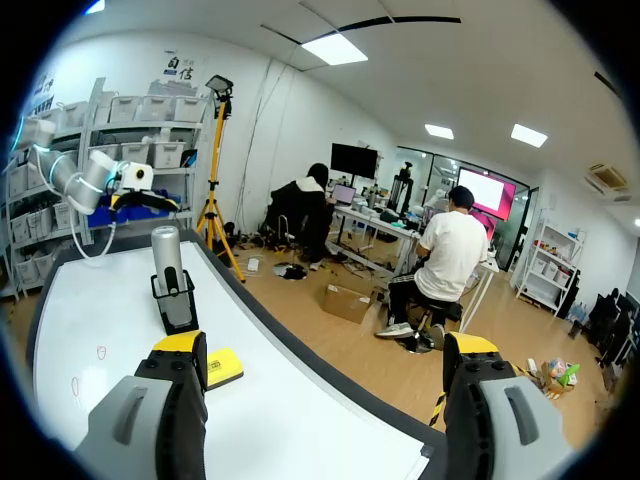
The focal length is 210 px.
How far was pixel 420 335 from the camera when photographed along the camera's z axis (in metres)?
1.478

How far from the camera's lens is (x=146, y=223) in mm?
1475

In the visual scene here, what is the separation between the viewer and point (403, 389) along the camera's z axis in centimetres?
102.6

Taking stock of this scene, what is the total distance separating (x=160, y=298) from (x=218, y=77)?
5.668 ft

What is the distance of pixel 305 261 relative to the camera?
2.492 metres

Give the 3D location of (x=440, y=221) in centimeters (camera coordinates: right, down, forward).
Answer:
(71.6, -14.4, 116.7)

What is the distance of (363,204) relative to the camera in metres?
2.094

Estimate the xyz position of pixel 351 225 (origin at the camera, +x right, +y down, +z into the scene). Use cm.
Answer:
(50.3, -36.7, 400.3)

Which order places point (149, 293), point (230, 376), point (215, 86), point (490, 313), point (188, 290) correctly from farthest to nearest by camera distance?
point (490, 313) → point (215, 86) → point (149, 293) → point (188, 290) → point (230, 376)

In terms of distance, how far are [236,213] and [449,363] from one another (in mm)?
2860

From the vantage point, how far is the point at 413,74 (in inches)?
75.13

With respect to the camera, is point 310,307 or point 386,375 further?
point 310,307

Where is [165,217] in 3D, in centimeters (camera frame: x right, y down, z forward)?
(-141.7, -24.2, 147.1)

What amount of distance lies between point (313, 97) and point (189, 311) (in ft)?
11.569

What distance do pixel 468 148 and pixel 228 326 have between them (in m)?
5.768

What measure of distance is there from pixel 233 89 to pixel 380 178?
163.78 inches

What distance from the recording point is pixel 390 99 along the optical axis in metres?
2.974

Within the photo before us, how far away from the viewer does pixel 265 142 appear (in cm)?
254.6

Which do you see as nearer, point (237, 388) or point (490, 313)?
point (237, 388)

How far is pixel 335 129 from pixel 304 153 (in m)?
0.875

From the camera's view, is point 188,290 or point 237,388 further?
point 188,290

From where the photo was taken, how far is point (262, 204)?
2.891 meters

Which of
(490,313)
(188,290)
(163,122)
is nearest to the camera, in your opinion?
(188,290)
